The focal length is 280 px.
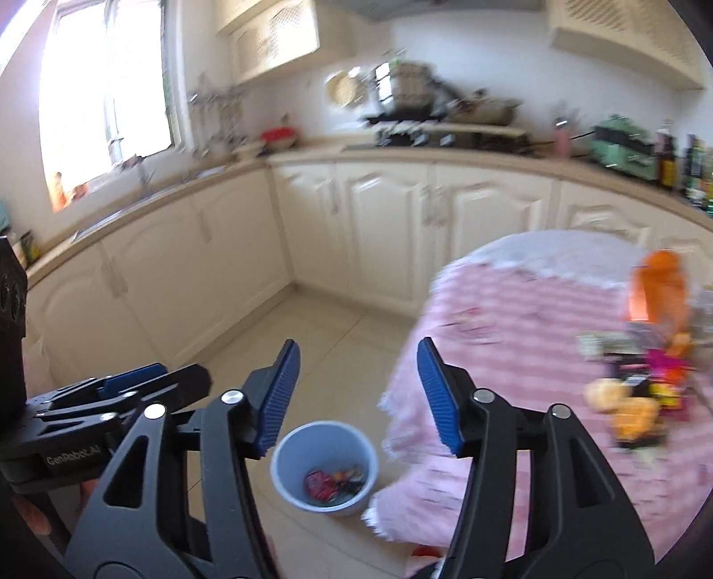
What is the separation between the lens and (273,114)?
5.680 ft

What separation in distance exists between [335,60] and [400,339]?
1594mm

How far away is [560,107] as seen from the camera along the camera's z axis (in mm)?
810

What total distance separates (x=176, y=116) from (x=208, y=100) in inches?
9.09

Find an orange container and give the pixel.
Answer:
(657, 285)

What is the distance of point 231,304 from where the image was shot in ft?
4.05

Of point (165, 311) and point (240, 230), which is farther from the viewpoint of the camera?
point (240, 230)

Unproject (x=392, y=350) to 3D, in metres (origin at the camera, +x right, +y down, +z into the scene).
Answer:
(0.147, 0.327, 1.149)

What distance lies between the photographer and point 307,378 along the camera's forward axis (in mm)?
1056

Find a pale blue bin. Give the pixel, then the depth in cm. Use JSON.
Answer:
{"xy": [328, 468], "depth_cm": 67.7}

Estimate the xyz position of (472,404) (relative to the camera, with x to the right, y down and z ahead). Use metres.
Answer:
(0.035, 0.039, 0.072)

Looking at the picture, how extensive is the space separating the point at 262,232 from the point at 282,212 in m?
0.14

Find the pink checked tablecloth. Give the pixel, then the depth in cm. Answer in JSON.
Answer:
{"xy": [513, 356], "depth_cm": 20.2}

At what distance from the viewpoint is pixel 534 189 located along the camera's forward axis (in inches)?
26.23

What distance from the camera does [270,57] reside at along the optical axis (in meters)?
1.16

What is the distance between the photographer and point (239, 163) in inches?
48.97

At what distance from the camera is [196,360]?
1095 millimetres

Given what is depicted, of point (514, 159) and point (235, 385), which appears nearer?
point (514, 159)

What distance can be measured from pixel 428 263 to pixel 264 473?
0.96 meters

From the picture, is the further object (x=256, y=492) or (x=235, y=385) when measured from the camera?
(x=235, y=385)
